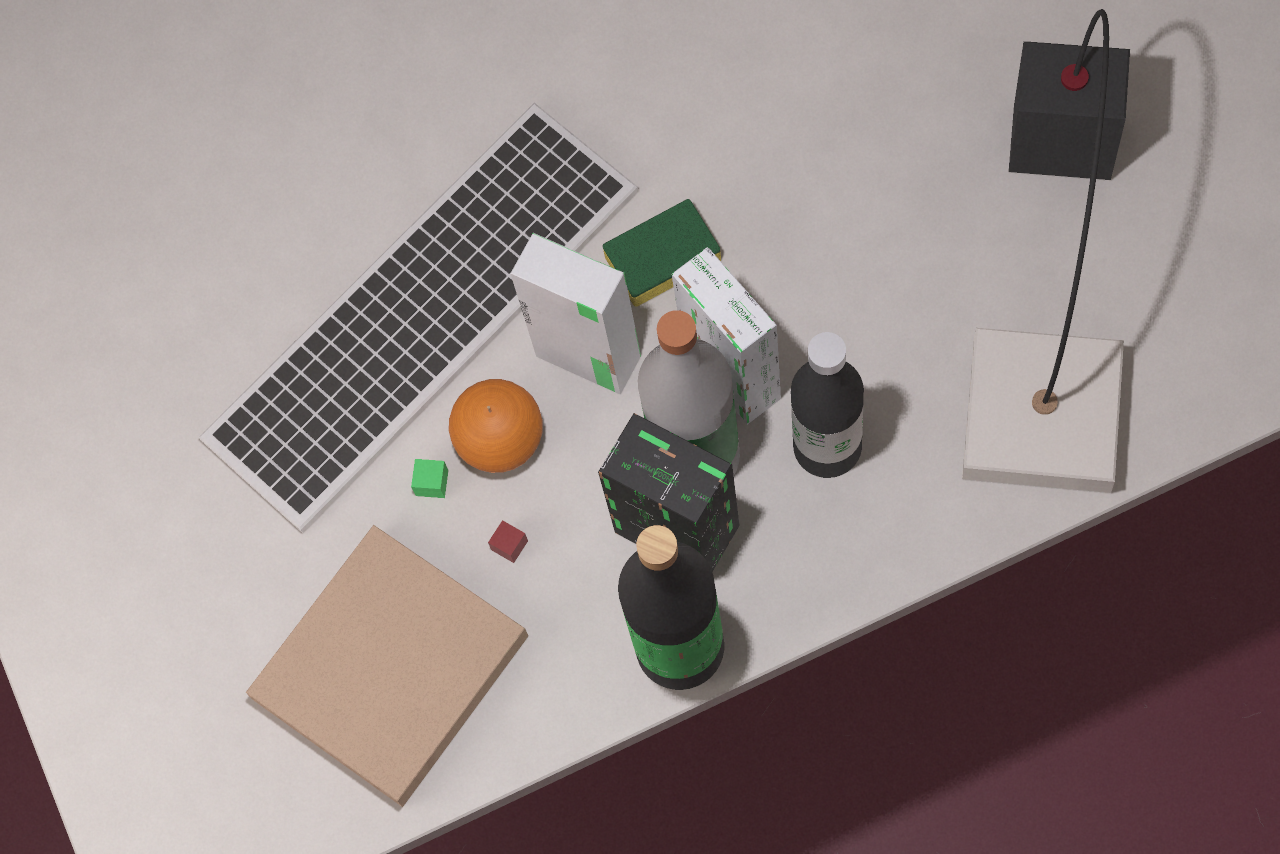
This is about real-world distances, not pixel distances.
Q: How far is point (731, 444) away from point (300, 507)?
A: 0.38 m or so.
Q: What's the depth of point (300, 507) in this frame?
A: I'd estimate 2.19 m.
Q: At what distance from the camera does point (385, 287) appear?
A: Maybe 2.26 m.
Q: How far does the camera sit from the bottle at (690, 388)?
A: Estimated at 1.98 m.
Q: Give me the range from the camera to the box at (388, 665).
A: Somewhere near 2.13 m.
